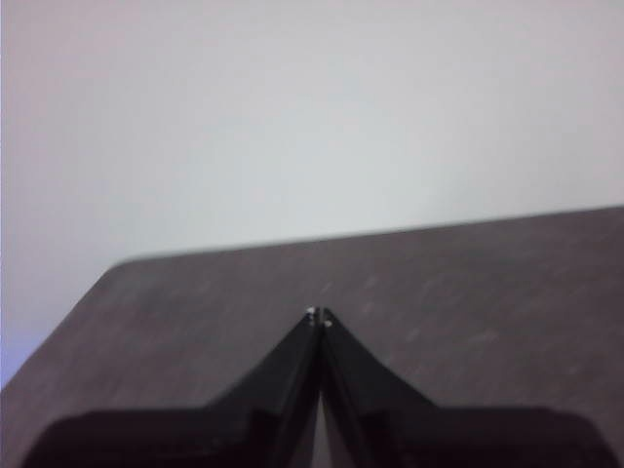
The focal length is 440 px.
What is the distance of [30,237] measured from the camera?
2.527ft

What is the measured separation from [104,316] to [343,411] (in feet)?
2.04

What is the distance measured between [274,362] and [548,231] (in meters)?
0.78

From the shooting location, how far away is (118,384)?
0.48 meters

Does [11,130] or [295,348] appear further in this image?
[11,130]

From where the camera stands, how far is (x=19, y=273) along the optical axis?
2.598 ft

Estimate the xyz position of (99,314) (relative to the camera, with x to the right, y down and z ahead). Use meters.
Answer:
(-0.310, 0.113, 0.629)

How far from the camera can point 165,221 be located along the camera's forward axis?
0.78m

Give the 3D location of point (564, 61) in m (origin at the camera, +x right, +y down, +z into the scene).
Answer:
(0.405, -0.287, 0.736)

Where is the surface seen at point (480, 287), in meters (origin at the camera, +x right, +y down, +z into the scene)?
(0.221, 0.072, 0.609)

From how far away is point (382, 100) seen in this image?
0.74m

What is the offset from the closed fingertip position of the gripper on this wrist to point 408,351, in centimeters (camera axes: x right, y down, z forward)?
(9.9, 10.3, 36.0)

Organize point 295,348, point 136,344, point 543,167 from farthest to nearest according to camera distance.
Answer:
point 543,167 > point 136,344 > point 295,348

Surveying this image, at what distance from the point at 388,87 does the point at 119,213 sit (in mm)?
504

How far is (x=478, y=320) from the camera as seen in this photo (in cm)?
53.7

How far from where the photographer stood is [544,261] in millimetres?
664

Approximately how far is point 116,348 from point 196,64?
0.44 metres

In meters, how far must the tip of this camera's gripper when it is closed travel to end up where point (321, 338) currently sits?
0.02

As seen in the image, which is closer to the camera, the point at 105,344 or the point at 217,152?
the point at 105,344

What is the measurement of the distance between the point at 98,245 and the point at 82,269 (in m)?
0.06

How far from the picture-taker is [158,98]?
0.71 meters

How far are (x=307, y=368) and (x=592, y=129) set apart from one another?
859 millimetres

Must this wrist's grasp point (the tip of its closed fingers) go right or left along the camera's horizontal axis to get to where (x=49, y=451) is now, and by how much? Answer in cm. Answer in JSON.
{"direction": "left", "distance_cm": 3.2}

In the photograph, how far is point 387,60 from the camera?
716 millimetres

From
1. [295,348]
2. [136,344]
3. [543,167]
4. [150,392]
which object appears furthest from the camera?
[543,167]

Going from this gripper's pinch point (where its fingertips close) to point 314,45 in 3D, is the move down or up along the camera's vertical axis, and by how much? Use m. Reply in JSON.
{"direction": "up", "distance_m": 0.325}

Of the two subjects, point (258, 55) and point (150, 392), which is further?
point (258, 55)
